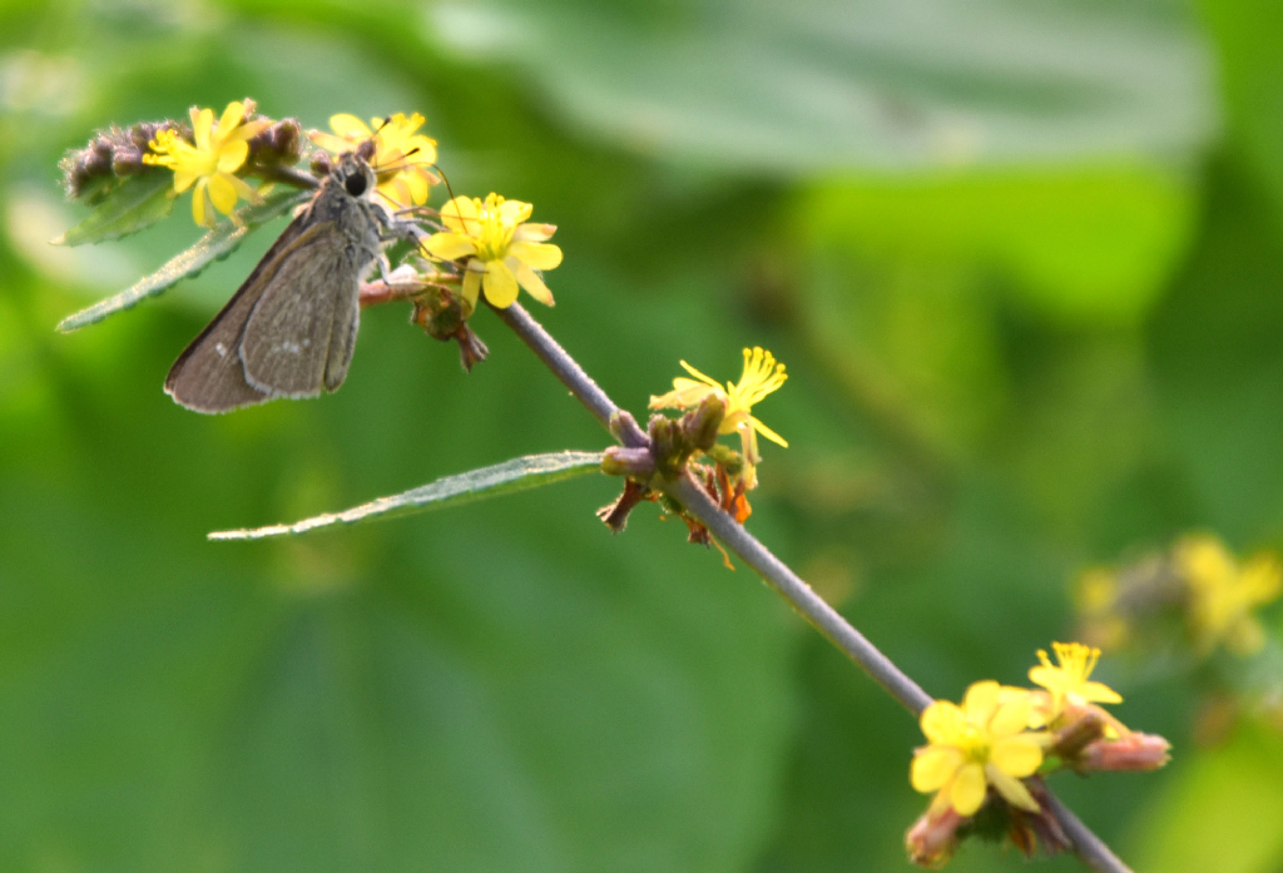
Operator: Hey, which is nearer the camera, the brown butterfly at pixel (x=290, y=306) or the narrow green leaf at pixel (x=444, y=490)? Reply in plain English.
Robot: From the camera's viewpoint, the closer of the brown butterfly at pixel (x=290, y=306) and the narrow green leaf at pixel (x=444, y=490) is the narrow green leaf.
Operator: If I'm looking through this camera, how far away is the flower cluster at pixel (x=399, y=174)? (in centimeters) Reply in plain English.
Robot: The flower cluster at pixel (x=399, y=174) is at a depth of 13.0 centimetres.
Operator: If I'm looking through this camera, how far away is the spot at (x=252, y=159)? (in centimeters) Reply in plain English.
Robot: Measured from the camera, the spot at (x=252, y=159) is 12.3 centimetres away.
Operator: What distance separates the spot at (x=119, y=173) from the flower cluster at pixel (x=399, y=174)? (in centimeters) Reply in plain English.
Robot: From the spot at (x=119, y=173) to the flower cluster at pixel (x=399, y=174) it is 1.9 centimetres.
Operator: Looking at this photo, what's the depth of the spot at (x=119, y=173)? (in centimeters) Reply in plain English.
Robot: The image puts the spot at (x=119, y=173) at a depth of 12.2 centimetres.
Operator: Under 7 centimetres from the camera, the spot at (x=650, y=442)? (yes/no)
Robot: No
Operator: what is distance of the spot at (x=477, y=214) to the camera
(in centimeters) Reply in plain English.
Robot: The distance from the camera to the spot at (x=477, y=214) is 12.1 centimetres.
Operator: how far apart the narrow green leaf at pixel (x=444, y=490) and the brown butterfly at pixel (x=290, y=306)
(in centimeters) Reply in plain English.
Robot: A string stretched from the narrow green leaf at pixel (x=444, y=490) to the brown butterfly at pixel (x=290, y=306) would measure 2.7 centimetres.
